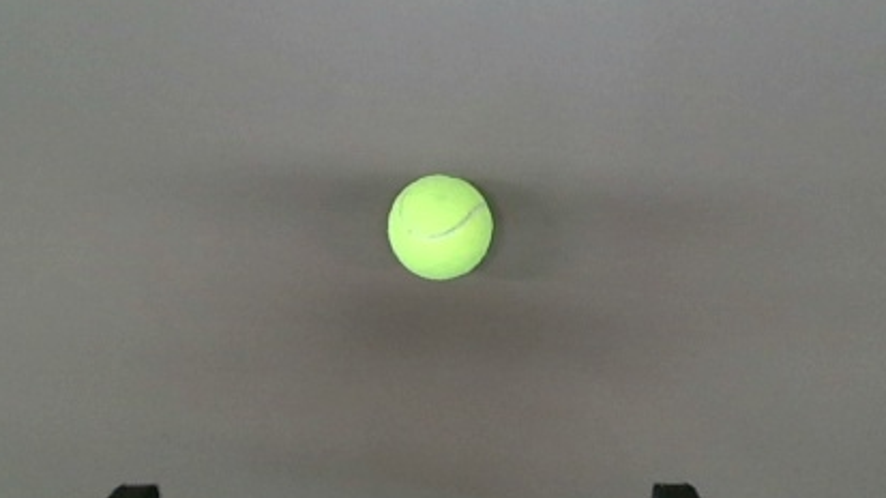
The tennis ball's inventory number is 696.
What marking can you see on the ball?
It has a thin, pale curved seam line.

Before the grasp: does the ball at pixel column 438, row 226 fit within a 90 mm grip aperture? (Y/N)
Y.

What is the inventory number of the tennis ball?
It is 696.

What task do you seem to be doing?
I seem to be positioned above a tennis ball, possibly about to pick it up.

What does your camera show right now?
A bright yellow-green tennis ball sits alone on a plain grey surface, with two dark tips just visible at the bottom edge of the view.

